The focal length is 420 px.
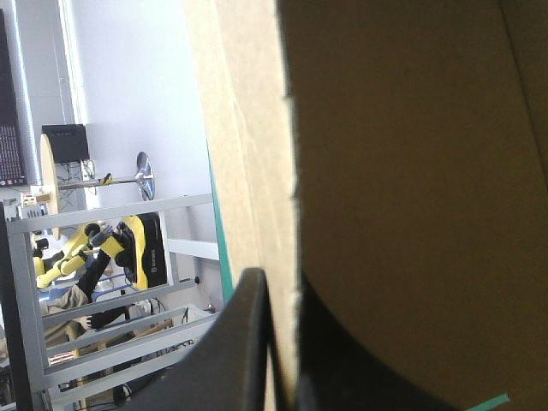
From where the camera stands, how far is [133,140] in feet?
10.258

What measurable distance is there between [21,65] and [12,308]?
12.274 feet

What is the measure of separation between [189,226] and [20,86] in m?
2.776

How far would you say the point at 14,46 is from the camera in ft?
13.357

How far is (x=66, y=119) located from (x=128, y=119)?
1520mm

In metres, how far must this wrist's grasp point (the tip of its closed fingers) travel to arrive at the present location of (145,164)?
2.960

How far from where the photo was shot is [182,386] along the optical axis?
0.210 feet

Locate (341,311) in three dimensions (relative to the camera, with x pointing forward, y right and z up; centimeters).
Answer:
(12.6, 2.1, -3.8)

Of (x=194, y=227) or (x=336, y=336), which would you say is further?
(x=194, y=227)

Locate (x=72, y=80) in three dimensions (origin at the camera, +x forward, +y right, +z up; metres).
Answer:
(4.248, -1.969, 1.031)

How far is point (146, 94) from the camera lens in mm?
2844

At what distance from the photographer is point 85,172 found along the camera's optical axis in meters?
3.902

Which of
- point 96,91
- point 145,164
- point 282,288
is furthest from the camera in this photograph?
point 96,91

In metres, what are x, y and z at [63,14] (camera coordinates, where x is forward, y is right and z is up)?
(4.237, -2.046, 1.681)

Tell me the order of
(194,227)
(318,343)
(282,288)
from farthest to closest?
(194,227) → (282,288) → (318,343)

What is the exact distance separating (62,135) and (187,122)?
212.9 centimetres

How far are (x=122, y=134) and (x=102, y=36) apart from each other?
0.831 meters

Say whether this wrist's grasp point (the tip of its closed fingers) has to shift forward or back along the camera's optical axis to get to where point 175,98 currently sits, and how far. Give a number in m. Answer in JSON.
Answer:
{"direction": "forward", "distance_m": 2.412}

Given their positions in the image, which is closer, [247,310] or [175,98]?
[247,310]

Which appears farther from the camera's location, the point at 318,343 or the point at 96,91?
the point at 96,91

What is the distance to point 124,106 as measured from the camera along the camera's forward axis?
3203 millimetres

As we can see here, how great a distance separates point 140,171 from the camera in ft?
9.851

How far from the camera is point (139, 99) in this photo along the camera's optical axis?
294.6 cm

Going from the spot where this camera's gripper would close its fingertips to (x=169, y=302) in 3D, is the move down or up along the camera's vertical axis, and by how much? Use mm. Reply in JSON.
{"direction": "down", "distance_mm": 750}

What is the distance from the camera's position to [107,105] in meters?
3.512

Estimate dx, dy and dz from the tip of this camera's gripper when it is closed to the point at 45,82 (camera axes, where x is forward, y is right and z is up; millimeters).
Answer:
(4084, -2209, 1034)
